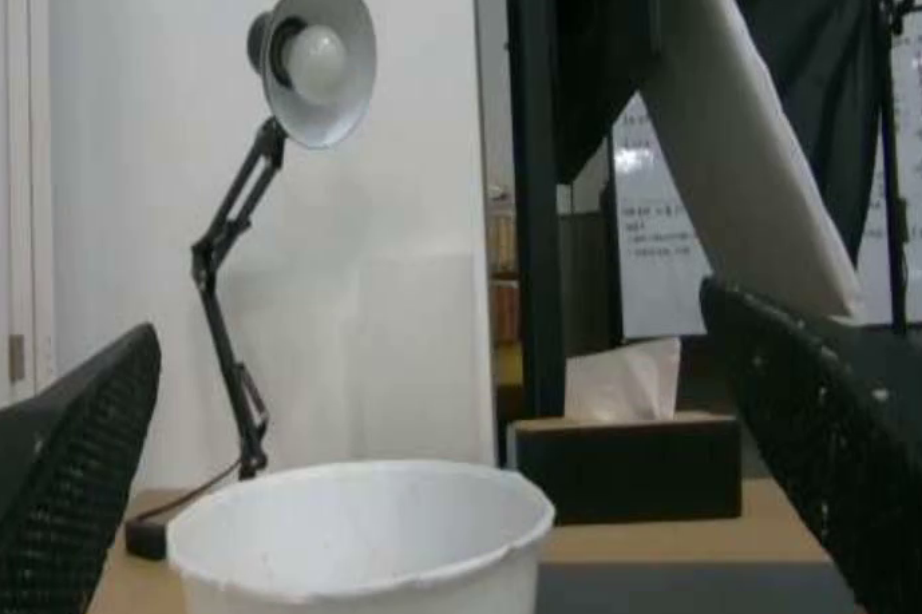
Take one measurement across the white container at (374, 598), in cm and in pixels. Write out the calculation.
Real span ≈ 17.8 cm
Opposite edges: (188, 608), (534, 590)
Apparent span = sqrt((534 - 188)^2 + (608 - 590)^2) = 346 px
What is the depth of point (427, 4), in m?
0.915
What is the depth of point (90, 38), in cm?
102.3
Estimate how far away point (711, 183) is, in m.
1.141
